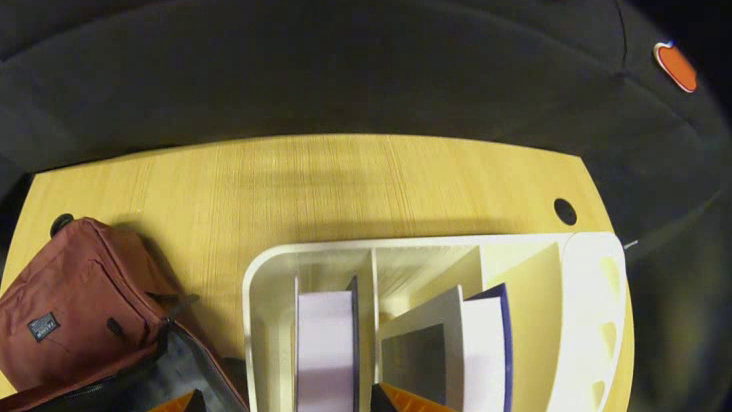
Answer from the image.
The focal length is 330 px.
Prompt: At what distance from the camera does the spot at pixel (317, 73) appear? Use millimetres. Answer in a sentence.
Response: Measured from the camera, the spot at pixel (317, 73) is 339 mm away.

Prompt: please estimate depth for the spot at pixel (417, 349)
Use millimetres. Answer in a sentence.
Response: Seen from the camera, the spot at pixel (417, 349) lies at a depth of 195 mm.

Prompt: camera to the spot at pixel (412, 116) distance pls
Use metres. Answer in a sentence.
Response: The spot at pixel (412, 116) has a depth from the camera of 0.461 m.

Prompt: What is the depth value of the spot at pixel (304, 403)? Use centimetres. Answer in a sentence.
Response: The distance between the lens and the spot at pixel (304, 403) is 12.4 cm.

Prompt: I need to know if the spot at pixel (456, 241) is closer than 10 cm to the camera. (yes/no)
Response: No.

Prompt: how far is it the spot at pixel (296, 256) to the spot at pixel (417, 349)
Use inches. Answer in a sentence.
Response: Measured in 3D, the distance from the spot at pixel (296, 256) to the spot at pixel (417, 349) is 4.3 in.

